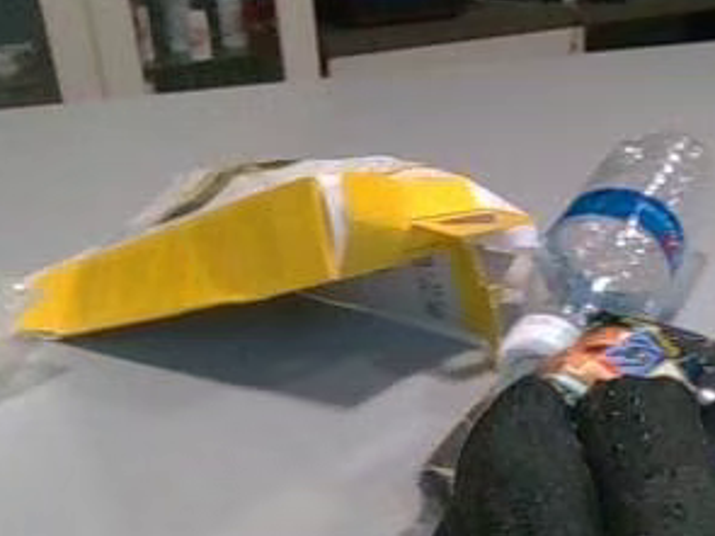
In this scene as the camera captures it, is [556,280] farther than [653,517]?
Yes

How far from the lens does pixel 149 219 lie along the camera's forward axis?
15.75 inches

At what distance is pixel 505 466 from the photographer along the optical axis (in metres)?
0.073

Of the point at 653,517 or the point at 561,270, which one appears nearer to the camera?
the point at 653,517

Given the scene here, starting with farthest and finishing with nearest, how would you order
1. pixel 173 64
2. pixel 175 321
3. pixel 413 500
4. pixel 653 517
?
pixel 173 64, pixel 175 321, pixel 413 500, pixel 653 517

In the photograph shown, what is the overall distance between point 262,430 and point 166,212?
0.102m

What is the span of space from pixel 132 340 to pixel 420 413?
127mm

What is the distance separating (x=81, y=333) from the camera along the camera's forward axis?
392 mm

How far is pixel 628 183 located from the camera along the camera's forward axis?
36.0 cm

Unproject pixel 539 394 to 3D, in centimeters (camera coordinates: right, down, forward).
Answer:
(1.6, 1.1, 8.6)

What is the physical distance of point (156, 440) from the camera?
325mm

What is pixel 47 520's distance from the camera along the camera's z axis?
0.289m

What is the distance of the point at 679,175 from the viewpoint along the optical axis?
1.218 ft

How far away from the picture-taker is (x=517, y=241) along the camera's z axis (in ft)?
1.085

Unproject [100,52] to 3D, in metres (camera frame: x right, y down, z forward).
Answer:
(-0.343, -0.291, 1.422)

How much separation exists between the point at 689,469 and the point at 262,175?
0.934ft

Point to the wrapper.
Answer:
(672, 362)

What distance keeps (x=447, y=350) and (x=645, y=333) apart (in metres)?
0.100
